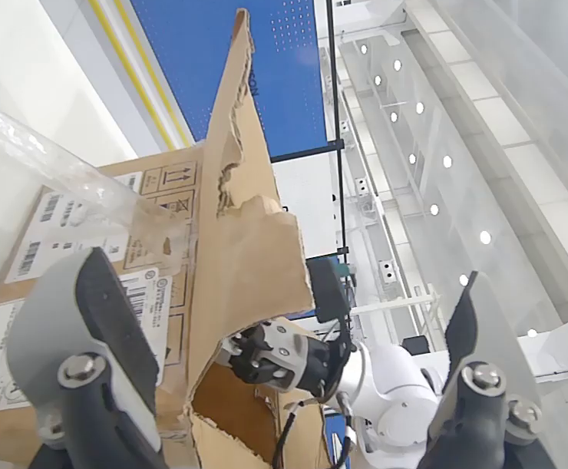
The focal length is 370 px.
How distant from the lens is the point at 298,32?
84.82 inches

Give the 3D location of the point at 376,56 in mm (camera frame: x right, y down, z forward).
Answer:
(2082, -4009, 8430)

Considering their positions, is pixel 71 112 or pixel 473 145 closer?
pixel 71 112

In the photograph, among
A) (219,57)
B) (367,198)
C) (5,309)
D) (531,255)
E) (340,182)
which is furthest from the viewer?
(367,198)

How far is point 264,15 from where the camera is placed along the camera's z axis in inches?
80.92

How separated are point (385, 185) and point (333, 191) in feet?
16.11

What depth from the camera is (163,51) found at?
6.977ft

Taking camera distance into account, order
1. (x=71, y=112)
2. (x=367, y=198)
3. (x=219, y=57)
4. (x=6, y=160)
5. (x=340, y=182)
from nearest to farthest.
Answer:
(x=6, y=160), (x=71, y=112), (x=219, y=57), (x=340, y=182), (x=367, y=198)

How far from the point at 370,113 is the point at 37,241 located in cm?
865.8

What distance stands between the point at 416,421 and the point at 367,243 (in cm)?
682.0

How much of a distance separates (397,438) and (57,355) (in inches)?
15.47

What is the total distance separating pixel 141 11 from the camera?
1.96 meters

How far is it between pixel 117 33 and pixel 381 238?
6035 mm

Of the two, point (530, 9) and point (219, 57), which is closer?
point (219, 57)

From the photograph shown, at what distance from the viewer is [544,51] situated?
5.45 m

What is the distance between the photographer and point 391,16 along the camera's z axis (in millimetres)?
7587

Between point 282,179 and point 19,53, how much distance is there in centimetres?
271.3

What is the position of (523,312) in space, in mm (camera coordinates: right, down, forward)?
(3696, 1206, 5436)

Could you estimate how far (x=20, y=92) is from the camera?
1.142ft

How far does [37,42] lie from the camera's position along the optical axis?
38.6 centimetres

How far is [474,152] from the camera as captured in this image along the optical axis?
645.9 centimetres

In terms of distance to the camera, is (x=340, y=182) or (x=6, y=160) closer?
(x=6, y=160)

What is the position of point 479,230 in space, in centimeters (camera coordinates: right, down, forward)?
(336.3, -6.4, 623.5)
